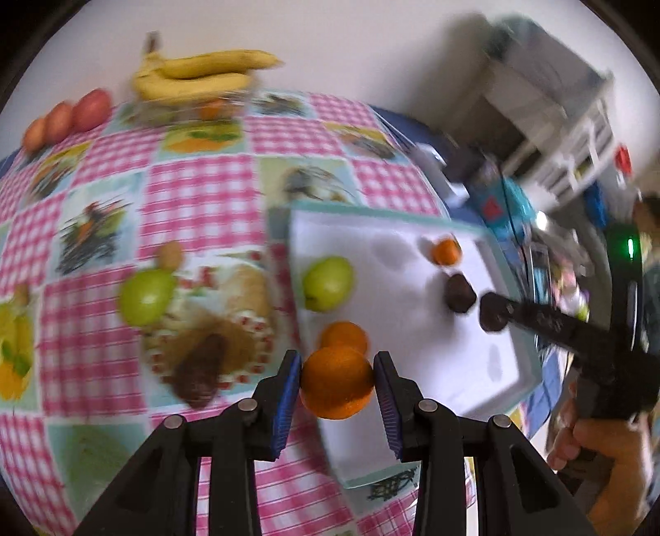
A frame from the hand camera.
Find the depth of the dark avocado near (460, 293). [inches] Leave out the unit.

9.0

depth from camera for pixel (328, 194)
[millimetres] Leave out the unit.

259

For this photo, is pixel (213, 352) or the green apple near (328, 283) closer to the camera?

pixel (213, 352)

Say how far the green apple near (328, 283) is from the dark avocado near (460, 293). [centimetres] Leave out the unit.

14.0

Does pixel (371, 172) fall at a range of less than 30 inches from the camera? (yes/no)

yes

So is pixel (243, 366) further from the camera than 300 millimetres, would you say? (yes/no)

no

